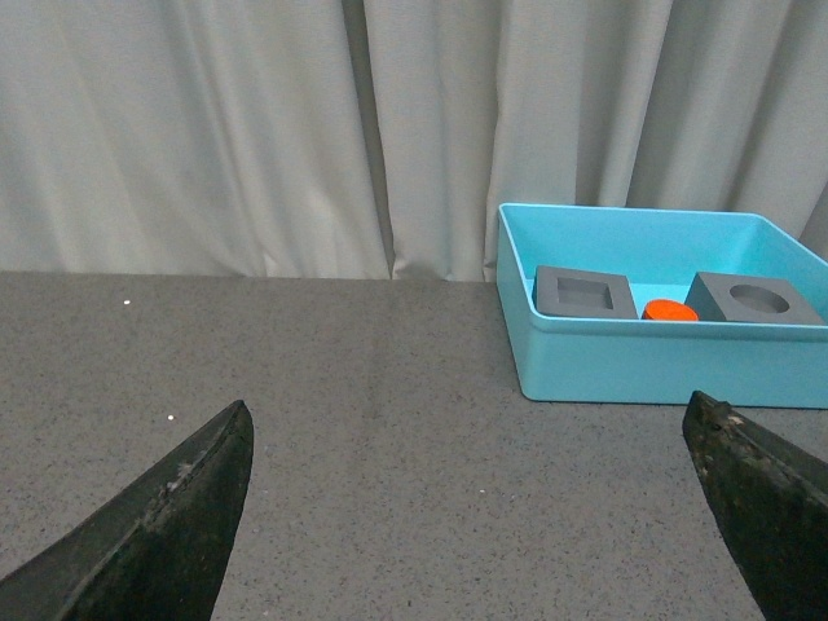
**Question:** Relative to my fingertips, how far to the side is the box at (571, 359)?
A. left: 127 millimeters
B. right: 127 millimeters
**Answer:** B. right: 127 millimeters

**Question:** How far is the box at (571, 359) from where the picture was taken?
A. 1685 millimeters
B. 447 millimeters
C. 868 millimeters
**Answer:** B. 447 millimeters

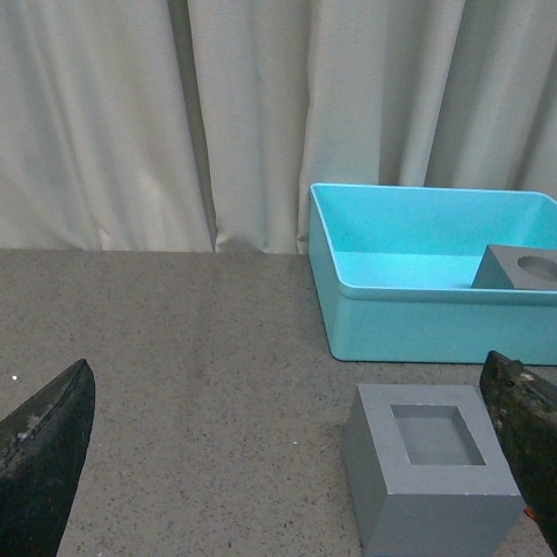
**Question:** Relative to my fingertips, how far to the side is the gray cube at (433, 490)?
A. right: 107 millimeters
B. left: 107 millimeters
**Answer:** A. right: 107 millimeters

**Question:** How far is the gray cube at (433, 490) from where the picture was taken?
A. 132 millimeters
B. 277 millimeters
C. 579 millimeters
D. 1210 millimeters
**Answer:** B. 277 millimeters

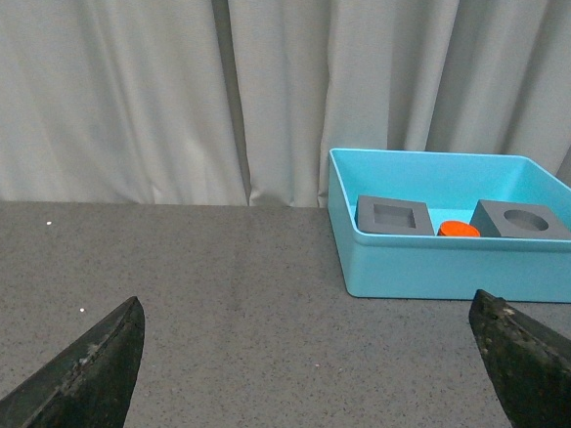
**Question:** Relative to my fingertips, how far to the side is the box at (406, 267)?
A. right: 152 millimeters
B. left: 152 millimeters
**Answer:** A. right: 152 millimeters

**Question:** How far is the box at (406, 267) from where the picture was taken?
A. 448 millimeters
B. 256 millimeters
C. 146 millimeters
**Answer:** A. 448 millimeters

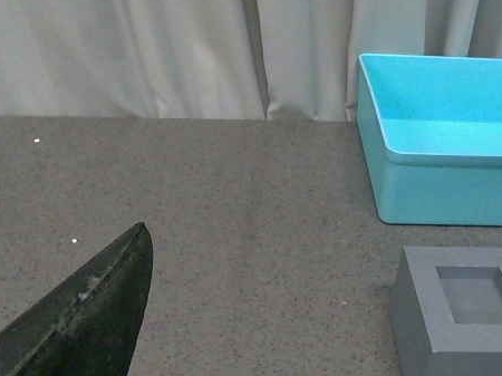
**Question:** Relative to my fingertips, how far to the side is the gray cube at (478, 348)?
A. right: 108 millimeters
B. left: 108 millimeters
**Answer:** A. right: 108 millimeters

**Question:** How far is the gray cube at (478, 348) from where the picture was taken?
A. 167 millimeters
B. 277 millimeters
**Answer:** B. 277 millimeters

